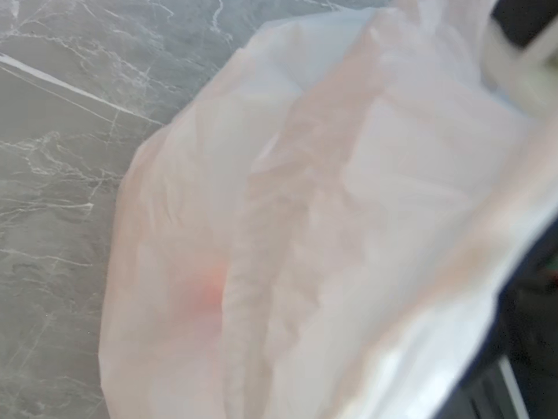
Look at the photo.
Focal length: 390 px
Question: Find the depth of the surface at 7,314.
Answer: About 208 millimetres from the camera.

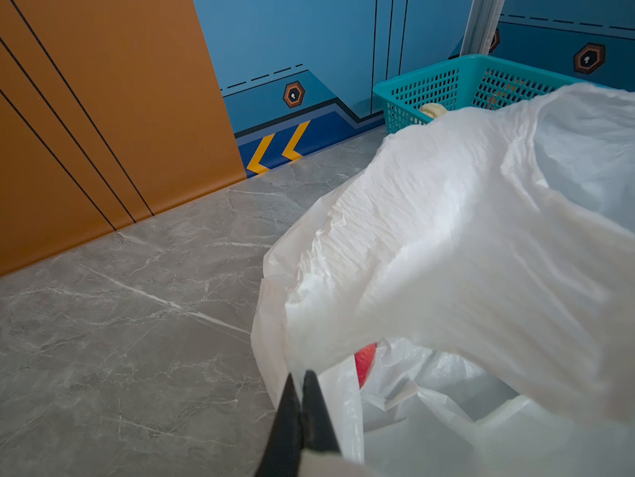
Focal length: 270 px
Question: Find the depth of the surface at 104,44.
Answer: About 350 millimetres from the camera.

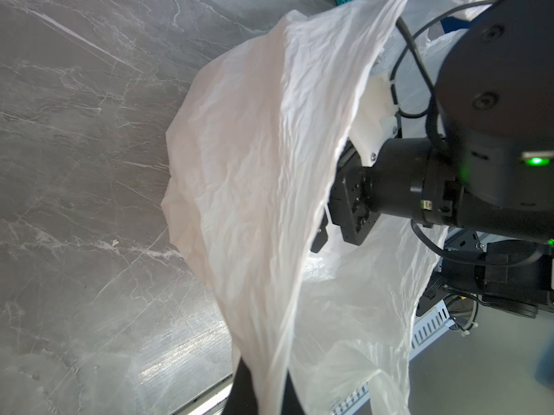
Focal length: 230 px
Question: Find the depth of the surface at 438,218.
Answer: About 162 millimetres from the camera.

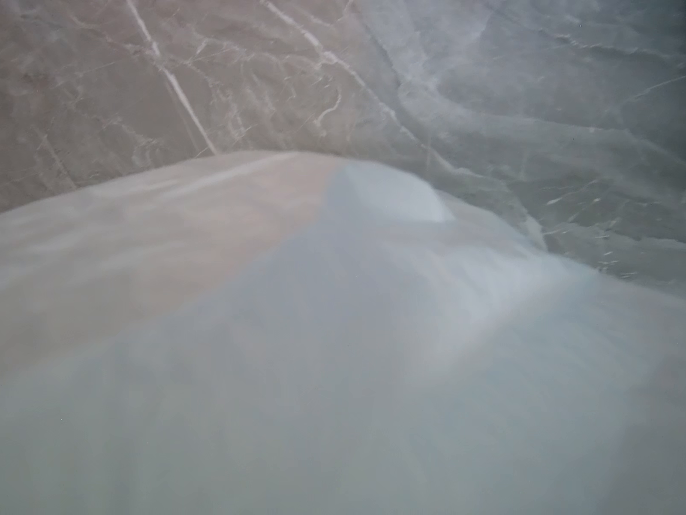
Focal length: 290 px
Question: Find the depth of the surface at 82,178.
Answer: About 234 millimetres from the camera.

